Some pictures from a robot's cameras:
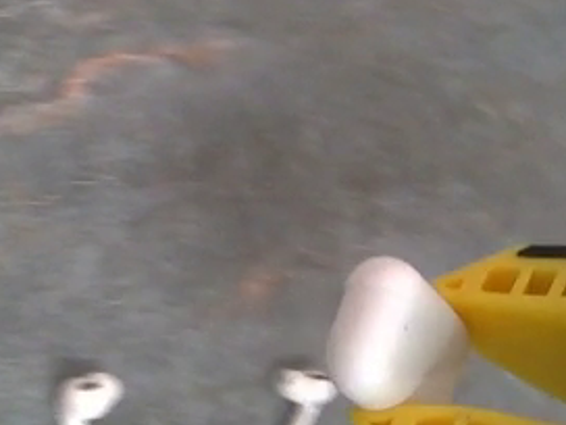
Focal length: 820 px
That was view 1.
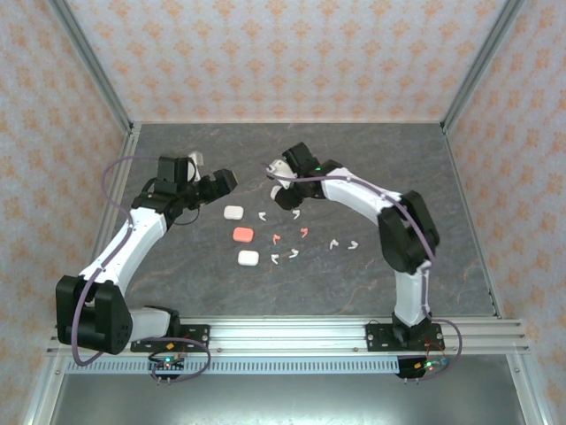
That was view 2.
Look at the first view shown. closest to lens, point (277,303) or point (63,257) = point (63,257)
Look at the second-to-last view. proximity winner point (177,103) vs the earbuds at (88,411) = earbuds at (88,411)
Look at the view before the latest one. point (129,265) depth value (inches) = 11.9
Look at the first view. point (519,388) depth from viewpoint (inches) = 18.9
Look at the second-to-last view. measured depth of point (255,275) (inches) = 13.7
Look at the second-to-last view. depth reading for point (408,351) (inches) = 9.7
